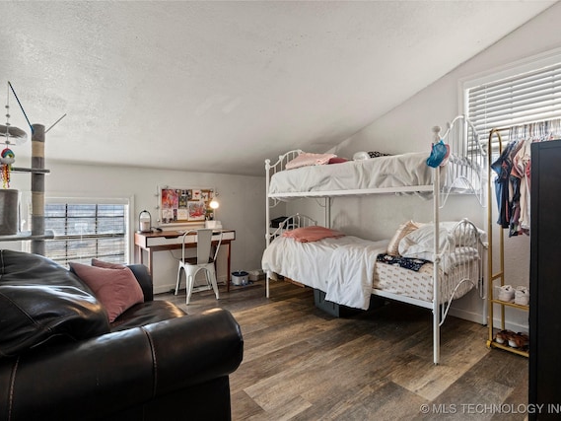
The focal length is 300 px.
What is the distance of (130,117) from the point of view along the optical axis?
2.71 meters

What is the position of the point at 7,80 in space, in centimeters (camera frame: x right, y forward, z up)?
(-181, 204, 87)

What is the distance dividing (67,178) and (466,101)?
432cm

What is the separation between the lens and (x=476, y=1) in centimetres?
221

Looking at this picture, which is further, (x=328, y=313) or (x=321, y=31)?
(x=328, y=313)

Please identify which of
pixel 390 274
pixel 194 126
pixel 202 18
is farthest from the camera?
pixel 194 126

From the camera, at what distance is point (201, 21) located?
1.93m

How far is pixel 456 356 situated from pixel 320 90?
2.52m

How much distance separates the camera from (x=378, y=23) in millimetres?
2208

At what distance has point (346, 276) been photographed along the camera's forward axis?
8.90 ft

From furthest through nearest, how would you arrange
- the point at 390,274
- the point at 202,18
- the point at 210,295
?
the point at 210,295
the point at 390,274
the point at 202,18

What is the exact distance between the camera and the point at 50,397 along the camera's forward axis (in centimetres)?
74

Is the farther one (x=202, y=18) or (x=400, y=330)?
(x=400, y=330)

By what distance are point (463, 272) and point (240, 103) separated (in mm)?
2493

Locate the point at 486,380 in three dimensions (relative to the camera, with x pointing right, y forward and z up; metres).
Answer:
(1.34, 1.95, -1.10)

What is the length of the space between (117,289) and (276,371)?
3.85 feet

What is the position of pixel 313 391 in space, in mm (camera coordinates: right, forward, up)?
(200, 1856, -1110)

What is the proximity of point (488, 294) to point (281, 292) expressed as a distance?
7.45 ft

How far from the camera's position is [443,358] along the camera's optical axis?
2.23 meters

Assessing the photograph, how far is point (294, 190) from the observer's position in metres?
3.36

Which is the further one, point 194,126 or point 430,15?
point 194,126

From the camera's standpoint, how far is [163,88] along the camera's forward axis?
243 cm

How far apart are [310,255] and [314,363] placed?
3.72ft
